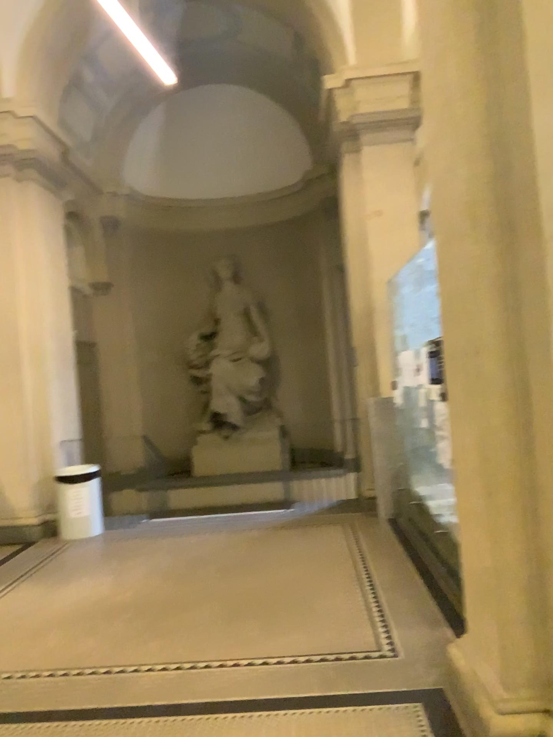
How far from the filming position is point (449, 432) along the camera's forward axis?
2494 mm

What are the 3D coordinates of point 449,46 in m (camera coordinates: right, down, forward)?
(0.69, -1.25, 2.44)

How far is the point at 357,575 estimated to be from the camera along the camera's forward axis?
459 centimetres

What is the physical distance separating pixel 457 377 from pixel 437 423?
1531mm

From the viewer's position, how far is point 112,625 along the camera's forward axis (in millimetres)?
4016

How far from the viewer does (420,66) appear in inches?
101

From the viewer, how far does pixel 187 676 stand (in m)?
3.28

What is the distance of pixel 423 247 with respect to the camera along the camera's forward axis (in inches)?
111

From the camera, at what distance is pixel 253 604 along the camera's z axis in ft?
13.7

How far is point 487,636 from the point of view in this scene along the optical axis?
2.44 meters

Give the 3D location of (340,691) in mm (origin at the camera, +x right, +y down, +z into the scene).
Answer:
(316, 1616, 3006)

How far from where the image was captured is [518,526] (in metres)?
2.37

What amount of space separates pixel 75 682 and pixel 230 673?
0.84 meters

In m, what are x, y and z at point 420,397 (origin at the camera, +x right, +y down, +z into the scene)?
(0.97, 0.25, 4.11)

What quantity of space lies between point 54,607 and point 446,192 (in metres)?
3.85

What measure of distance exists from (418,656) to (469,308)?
2.00 m

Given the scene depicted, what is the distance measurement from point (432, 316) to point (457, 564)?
1103mm

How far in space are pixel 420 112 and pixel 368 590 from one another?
3129mm
